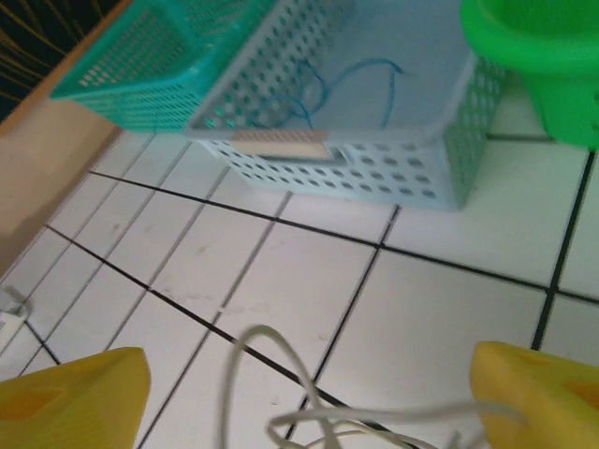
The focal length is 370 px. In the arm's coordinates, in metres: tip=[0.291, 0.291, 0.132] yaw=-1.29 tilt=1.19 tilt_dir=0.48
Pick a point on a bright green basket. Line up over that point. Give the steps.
Bright green basket: pixel (546, 39)
Spot straight below the gripper: (424, 440)
Offset right in the picture ≈ 0.099 m
Offset up in the picture ≈ 0.121 m
Picture right, in the arm's axes = (cos(yaw), sin(yaw)) = (cos(-1.29), sin(-1.29)) = (0.277, -0.961)
Picture up, in the arm's axes = (-sin(yaw), cos(yaw)) = (0.961, 0.277)
Move = offset right × picture right + offset up × picture up = 0.099 × (0.277, -0.961) + 0.121 × (0.961, 0.277) = (0.144, -0.062) m
New position = tip + move = (0.291, 0.291) + (0.144, -0.062) = (0.435, 0.229) m
Length of the move = √(0.144² + (-0.062)²) = 0.157 m
Lined up to begin with (within 0.02 m)? 0.157 ≥ 0.02, so no
